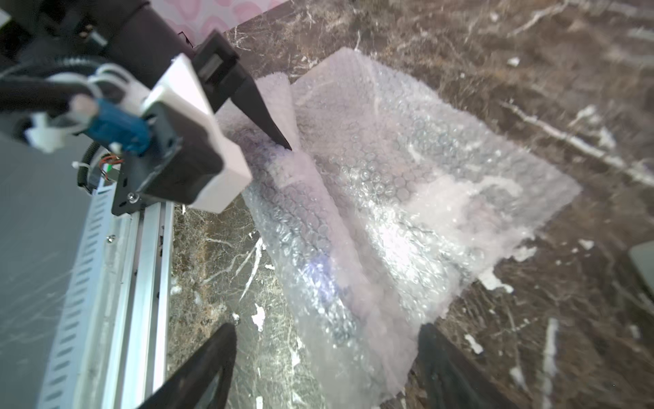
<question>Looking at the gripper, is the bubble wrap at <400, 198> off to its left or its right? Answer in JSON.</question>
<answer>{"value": "right"}</answer>
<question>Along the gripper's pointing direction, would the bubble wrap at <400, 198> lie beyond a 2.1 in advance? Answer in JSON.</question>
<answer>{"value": true}</answer>
